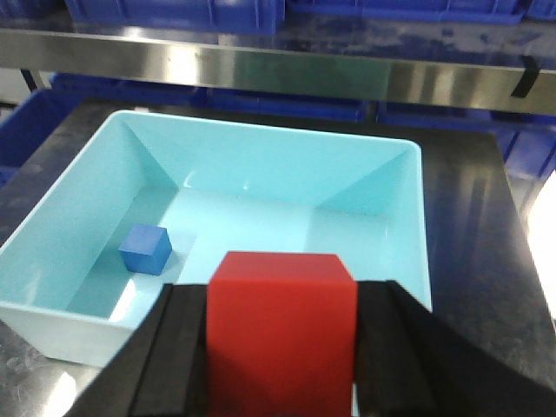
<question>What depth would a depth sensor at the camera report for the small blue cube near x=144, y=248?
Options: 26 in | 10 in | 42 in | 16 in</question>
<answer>16 in</answer>
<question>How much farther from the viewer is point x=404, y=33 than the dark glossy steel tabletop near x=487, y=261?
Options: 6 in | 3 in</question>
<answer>6 in</answer>
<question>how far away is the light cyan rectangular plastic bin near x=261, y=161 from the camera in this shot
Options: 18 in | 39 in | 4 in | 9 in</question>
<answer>18 in</answer>
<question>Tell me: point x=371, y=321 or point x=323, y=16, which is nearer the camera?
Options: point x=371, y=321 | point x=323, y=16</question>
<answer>point x=371, y=321</answer>
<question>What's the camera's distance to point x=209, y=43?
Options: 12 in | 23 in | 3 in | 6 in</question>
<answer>23 in</answer>
